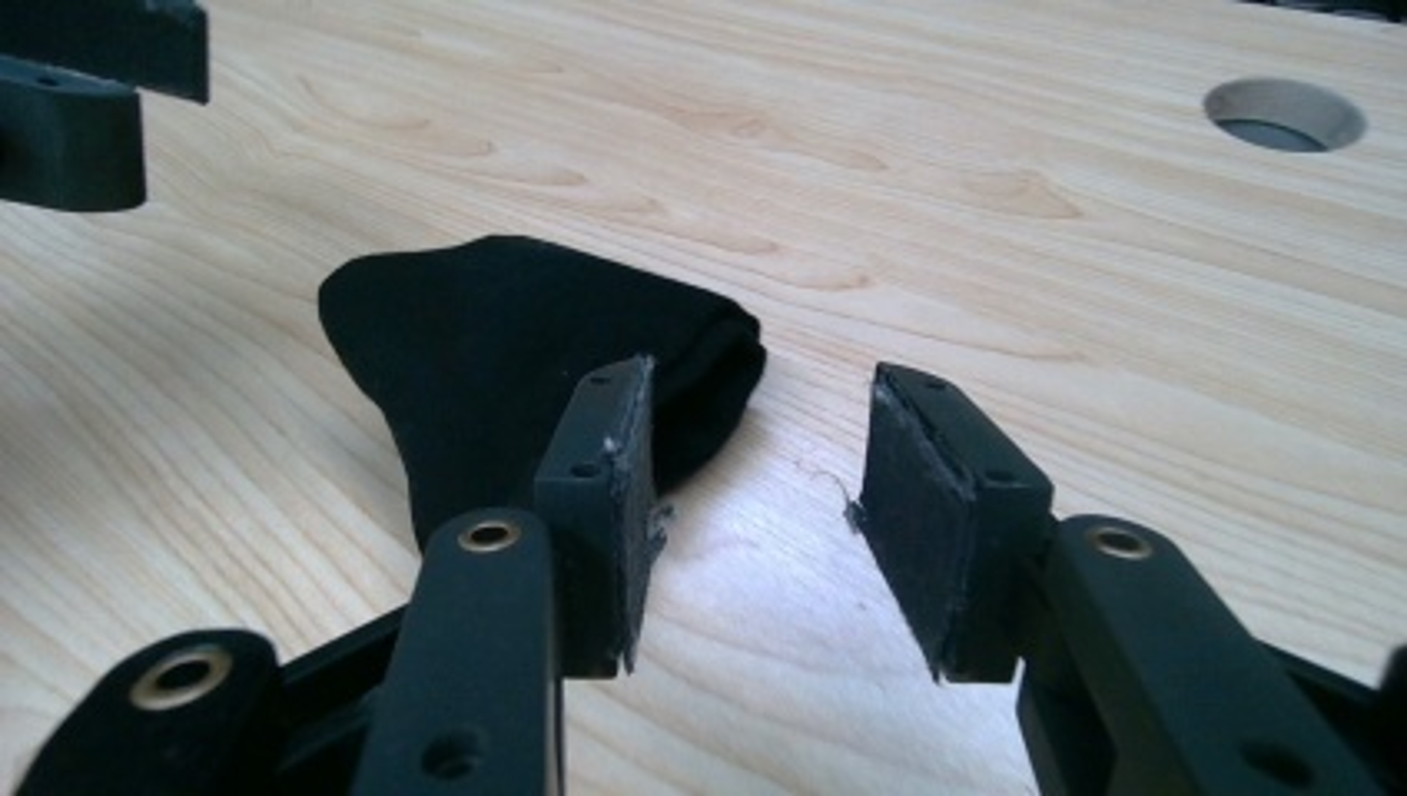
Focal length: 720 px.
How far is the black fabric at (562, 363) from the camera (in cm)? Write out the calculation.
True span ≈ 9.4 cm
Edge pixels: (377, 403), (754, 322)
Span in pixels = √((754 - 377)² + (403 - 322)²) = 386 px
Depth = focal length × true span / span in pixels = 720 × 9.4 / 386 = 17.5 cm
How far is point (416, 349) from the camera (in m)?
0.18
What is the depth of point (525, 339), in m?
0.17
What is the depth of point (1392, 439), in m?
0.17
